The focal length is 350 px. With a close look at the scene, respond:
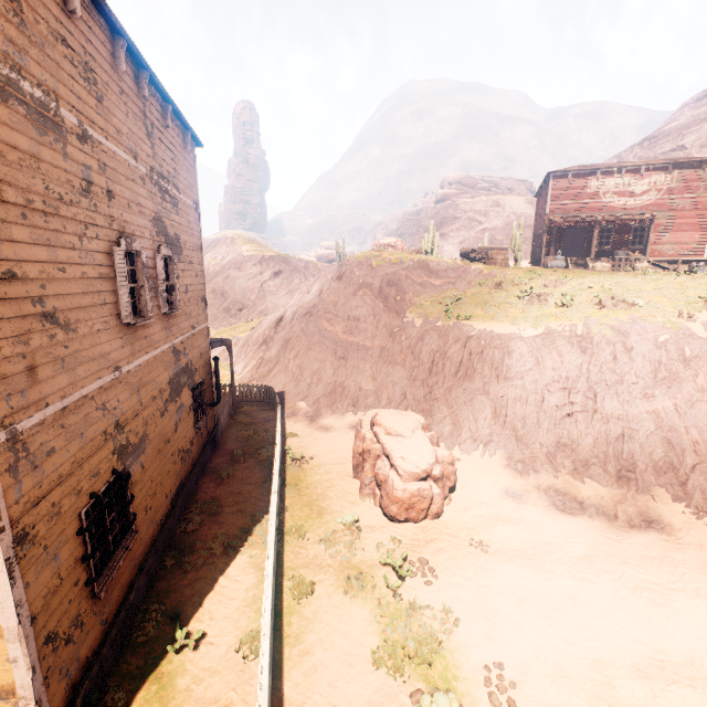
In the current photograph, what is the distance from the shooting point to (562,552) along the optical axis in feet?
29.2

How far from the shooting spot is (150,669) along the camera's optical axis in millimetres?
6164

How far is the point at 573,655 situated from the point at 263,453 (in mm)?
10484

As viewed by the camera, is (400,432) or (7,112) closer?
(7,112)

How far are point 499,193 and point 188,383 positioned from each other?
71.8 m

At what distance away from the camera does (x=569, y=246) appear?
33.3 metres

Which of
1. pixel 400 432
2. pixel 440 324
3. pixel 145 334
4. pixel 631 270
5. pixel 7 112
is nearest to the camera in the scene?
pixel 7 112

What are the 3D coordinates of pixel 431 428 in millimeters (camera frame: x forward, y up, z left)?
(14680, -3096, -3234)

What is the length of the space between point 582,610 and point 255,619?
6749mm

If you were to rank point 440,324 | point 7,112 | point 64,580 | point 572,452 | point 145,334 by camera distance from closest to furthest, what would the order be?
point 7,112, point 64,580, point 145,334, point 572,452, point 440,324

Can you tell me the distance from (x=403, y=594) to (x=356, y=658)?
5.49 feet

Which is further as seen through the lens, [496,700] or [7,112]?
[496,700]

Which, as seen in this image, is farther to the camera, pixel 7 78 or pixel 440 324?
pixel 440 324

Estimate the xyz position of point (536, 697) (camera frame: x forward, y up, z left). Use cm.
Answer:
(580, -565, -300)

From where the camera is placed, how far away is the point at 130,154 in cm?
718

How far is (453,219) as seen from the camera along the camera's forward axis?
2351 inches

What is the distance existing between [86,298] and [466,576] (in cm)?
946

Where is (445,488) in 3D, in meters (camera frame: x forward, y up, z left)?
(10.62, -4.07, -2.77)

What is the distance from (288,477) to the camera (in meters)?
12.1

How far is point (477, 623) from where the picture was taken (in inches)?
277

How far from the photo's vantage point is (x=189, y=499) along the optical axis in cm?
1082

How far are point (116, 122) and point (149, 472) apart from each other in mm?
6995

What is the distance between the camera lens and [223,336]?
29.8m
